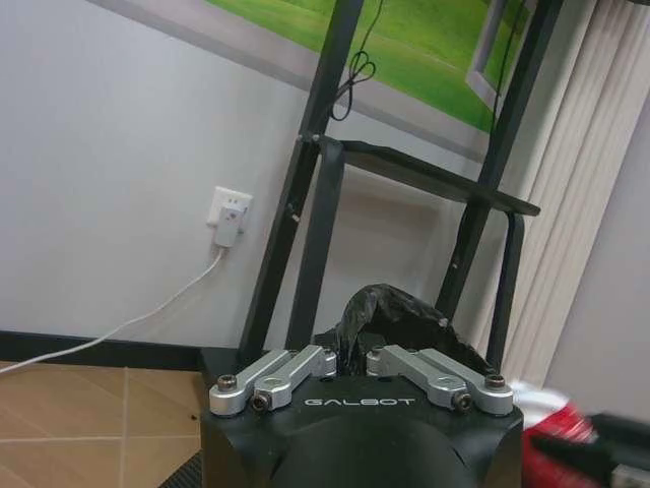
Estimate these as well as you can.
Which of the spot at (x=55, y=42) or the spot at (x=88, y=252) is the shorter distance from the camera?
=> The spot at (x=55, y=42) sits closer.
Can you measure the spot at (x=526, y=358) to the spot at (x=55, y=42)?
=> I get 1392 millimetres.
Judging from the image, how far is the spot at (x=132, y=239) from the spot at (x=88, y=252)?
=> About 84 millimetres.
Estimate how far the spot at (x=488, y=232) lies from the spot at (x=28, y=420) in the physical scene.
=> The distance is about 1107 millimetres.
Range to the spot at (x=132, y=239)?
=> That's 822 millimetres.
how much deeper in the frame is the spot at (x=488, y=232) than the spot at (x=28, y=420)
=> The spot at (x=488, y=232) is 476 millimetres farther back.
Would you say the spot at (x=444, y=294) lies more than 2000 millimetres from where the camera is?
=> no
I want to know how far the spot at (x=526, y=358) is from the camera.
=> 1221 millimetres.
